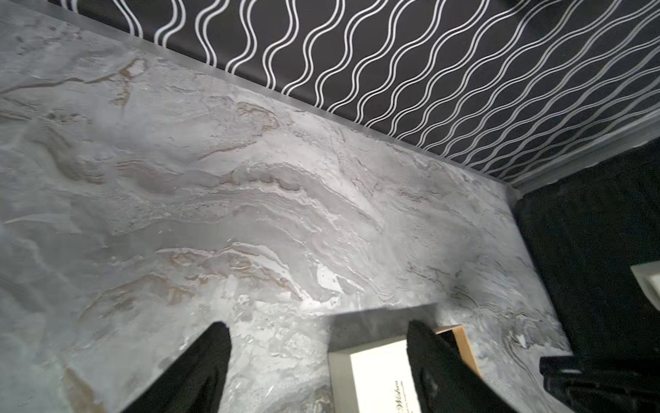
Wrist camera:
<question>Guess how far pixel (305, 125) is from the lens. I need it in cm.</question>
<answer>33.4</answer>
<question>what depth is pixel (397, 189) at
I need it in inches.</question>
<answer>15.3</answer>
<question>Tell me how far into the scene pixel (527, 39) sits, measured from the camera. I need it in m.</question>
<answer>0.354</answer>
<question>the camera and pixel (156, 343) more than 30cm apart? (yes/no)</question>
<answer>No.</answer>
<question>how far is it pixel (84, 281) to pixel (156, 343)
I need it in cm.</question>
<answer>6.1</answer>
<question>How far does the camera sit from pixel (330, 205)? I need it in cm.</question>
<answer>30.0</answer>
